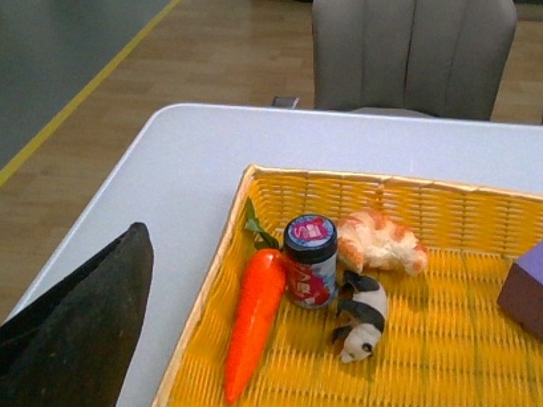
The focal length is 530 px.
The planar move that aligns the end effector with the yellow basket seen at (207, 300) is nine centimetres left and twenty-six centimetres down.
